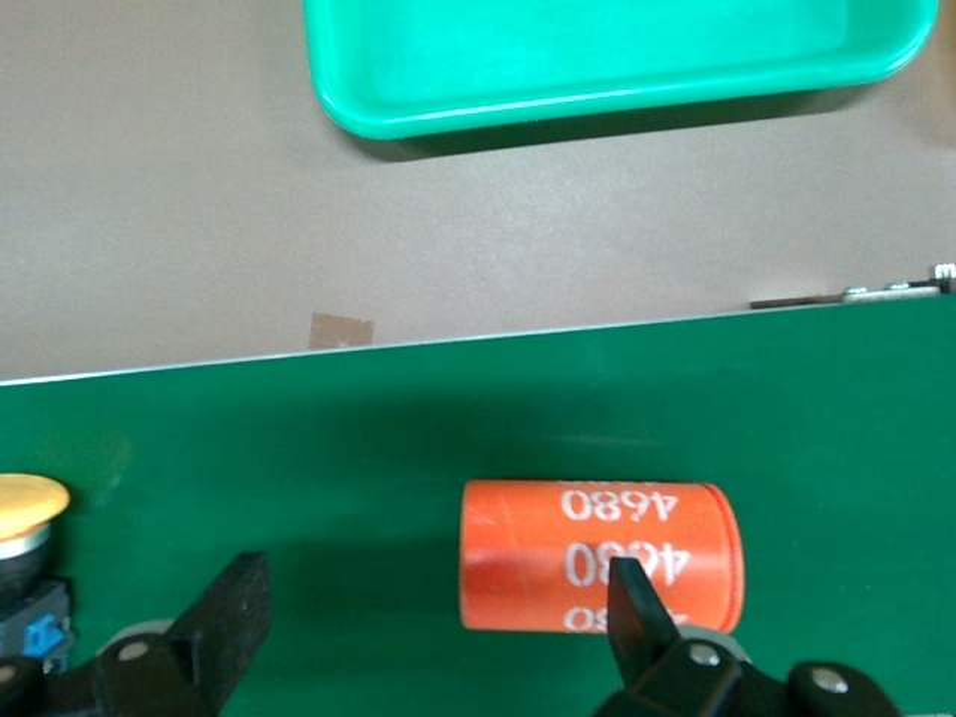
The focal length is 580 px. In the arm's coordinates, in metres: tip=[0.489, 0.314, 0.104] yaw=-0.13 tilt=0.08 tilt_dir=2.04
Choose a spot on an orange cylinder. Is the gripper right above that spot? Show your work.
Orange cylinder: pixel (542, 541)
Where the gripper would land: (455, 524)
Error right in the image ≈ 0.028 m
Error up in the image ≈ 0.006 m (measured in the arm's xy plane; from this camera angle, the point appears below the landing spot)
Image right, in the arm's axes = (cos(yaw), sin(yaw)) = (cos(-0.13), sin(-0.13)) = (0.992, -0.130)
Image up, in the arm's axes = (-sin(yaw), cos(yaw)) = (0.130, 0.992)
Move = error right × image right + error up × image up = 0.028 × (0.992, -0.130) + 0.006 × (0.130, 0.992) = (0.029, 0.002) m
New position = tip + move = (0.489, 0.314) + (0.029, 0.002) = (0.518, 0.316) m
Length of the move = √(0.029² + 0.002²) = 0.029 m
Lined up (within 0.02 m)? 0.029 ≥ 0.02, so no
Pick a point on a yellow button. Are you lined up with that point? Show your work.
Yellow button: pixel (32, 499)
Where the gripper would land: (455, 524)
Error right in the image ≈ -0.142 m
Error up in the image ≈ 0.014 m
Image right, in the arm's axes = (cos(yaw), sin(yaw)) = (cos(-0.13), sin(-0.13)) = (0.992, -0.130)
Image up, in the arm's axes = (-sin(yaw), cos(yaw)) = (0.130, 0.992)
Move = error right × image right + error up × image up = -0.142 × (0.992, -0.130) + 0.014 × (0.130, 0.992) = (-0.139, 0.032) m
New position = tip + move = (0.489, 0.314) + (-0.139, 0.032) = (0.350, 0.346) m
Length of the move = √((-0.139)² + 0.032²) = 0.143 m
Lined up (within 0.02 m)? 0.143 ≥ 0.02, so no
